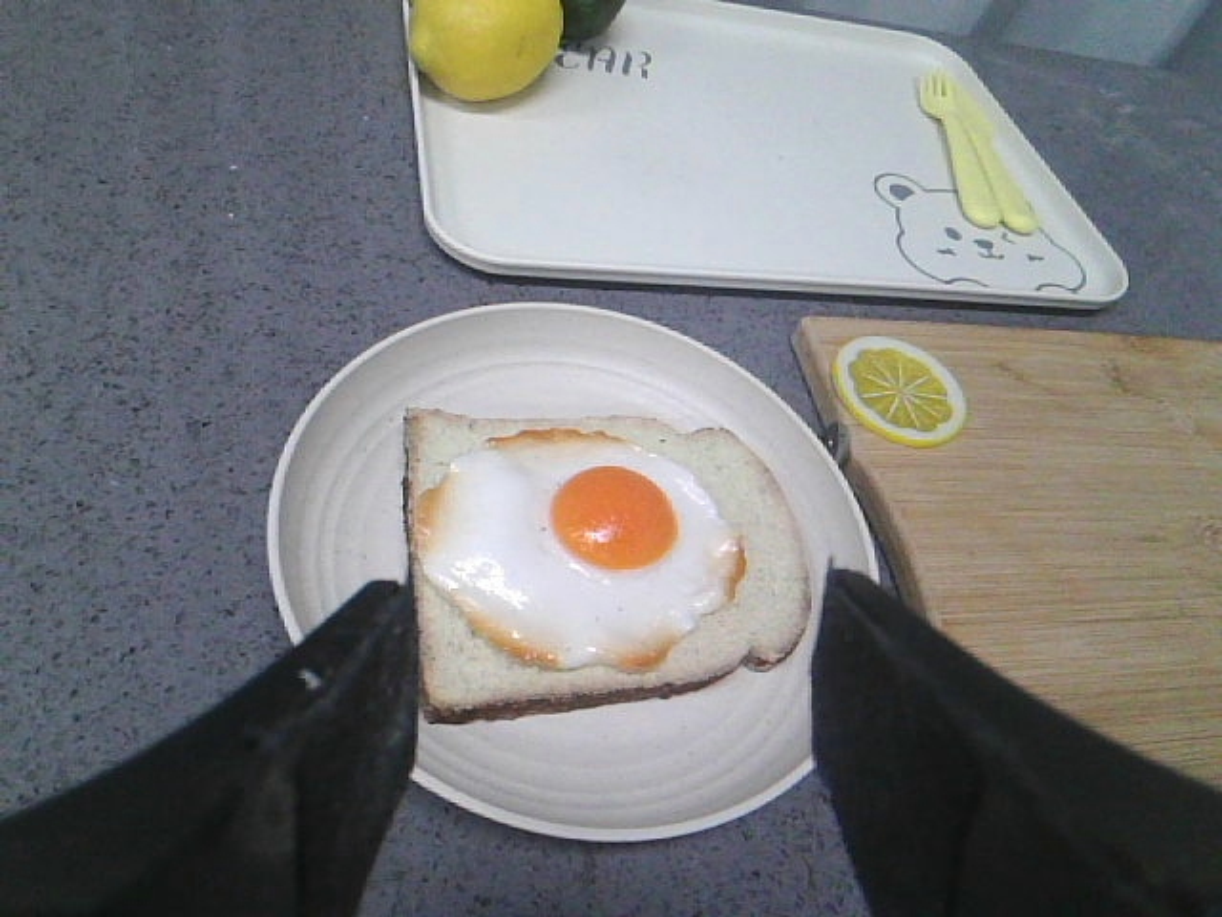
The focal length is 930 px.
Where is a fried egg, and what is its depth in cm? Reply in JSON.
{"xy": [579, 545], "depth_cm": 29.6}
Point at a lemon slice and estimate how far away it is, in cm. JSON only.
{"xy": [892, 386], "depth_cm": 39.4}
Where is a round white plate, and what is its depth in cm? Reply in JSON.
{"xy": [652, 768], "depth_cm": 27.9}
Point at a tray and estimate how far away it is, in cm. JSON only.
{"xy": [722, 144], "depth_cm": 52.0}
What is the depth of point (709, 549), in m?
0.312
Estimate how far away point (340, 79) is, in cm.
47.4
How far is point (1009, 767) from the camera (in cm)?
7.4
